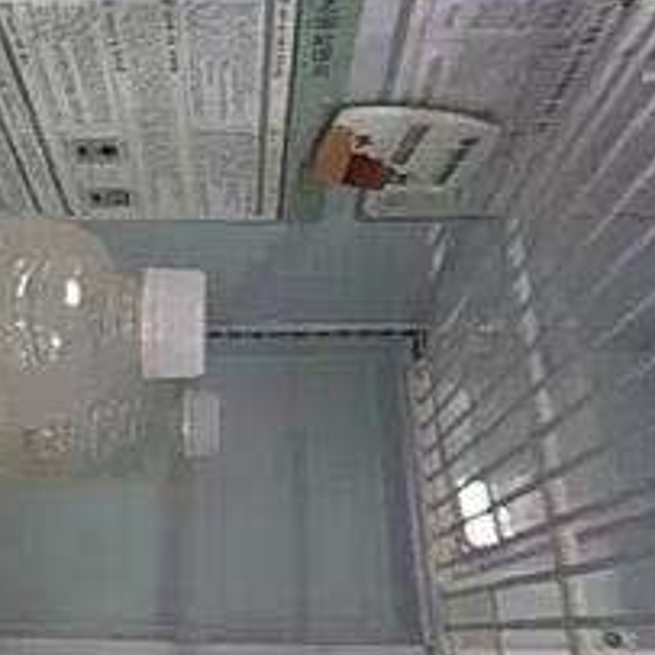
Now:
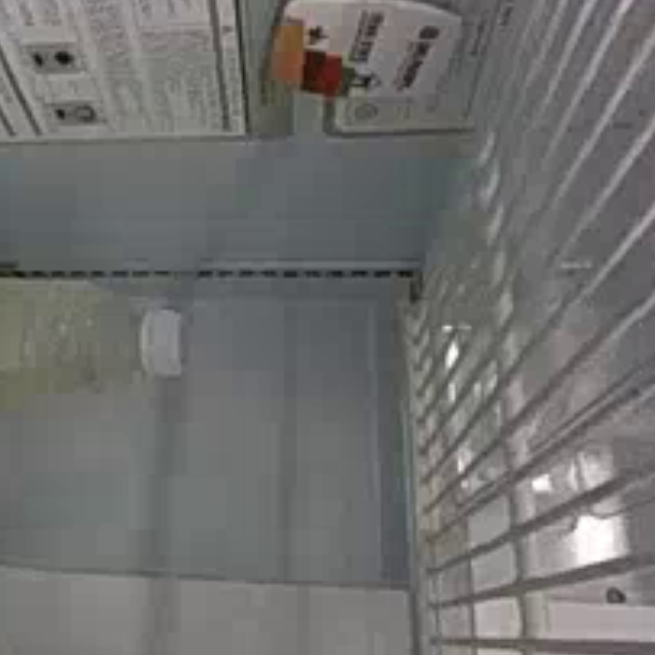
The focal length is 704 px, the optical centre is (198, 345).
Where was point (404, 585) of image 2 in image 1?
[422, 642]
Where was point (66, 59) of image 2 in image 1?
[110, 152]
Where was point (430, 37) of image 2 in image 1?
[469, 144]
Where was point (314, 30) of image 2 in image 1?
[362, 137]
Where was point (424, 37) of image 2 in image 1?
[463, 144]
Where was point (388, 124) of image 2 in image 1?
[415, 211]
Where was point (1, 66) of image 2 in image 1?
[43, 156]
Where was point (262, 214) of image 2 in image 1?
[280, 284]
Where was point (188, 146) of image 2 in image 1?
[218, 227]
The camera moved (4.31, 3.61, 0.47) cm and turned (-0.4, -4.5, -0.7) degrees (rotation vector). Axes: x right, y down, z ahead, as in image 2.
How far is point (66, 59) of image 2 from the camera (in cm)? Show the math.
Match in image 1: (110, 152)
Lens distortion: small
With the camera's turn undone = (110, 152) rotated by (0.4, 4.5, 0.7) degrees = (168, 147)
Disparity in x = 168 − 66 = 102 px
Pixels from centre = 168 − 198 = -30 px
Depth = (focal length × move right − pixels from centre × move ahead) / disparity = (704 × 4.31 − (-30) × 0.47) / 102 = (3034.24 − (-14.1)) / 102 = 3048.34 / 102 = 29.9 cm
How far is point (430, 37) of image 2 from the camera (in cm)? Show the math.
Match in image 1: (469, 144)
Lens distortion: small
With the camera's turn undone = (469, 144) rotated by (0.4, 4.5, 0.7) degrees = (538, 135)
Disparity in x = 538 − 430 = 108 px
Pixels from centre = 538 − 198 = 340 px
Depth = (focal length × move right − pixels from centre × move ahead) / disparity = (704 × 4.31 − 340 × 0.47) / 108 = (3034.24 − 159.8) / 108 = 2874.44 / 108 = 26.6 cm
